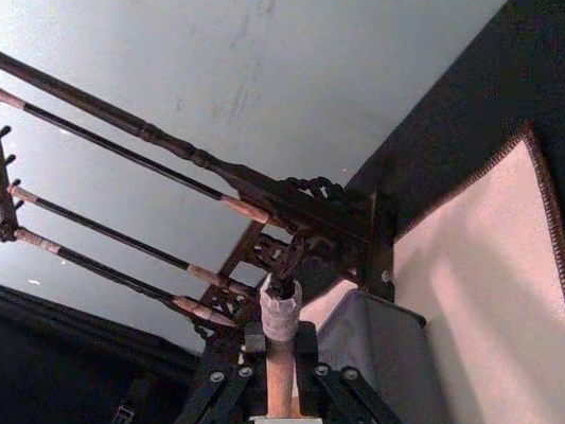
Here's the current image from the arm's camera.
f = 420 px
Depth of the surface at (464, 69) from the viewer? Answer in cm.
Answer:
34.2 cm
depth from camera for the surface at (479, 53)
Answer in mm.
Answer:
329 mm
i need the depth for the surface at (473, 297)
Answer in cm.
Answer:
22.3 cm
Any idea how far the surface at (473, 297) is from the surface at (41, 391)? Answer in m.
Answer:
1.063 m
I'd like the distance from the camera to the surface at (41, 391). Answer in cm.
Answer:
95.8 cm
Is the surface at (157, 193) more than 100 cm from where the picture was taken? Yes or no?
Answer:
No
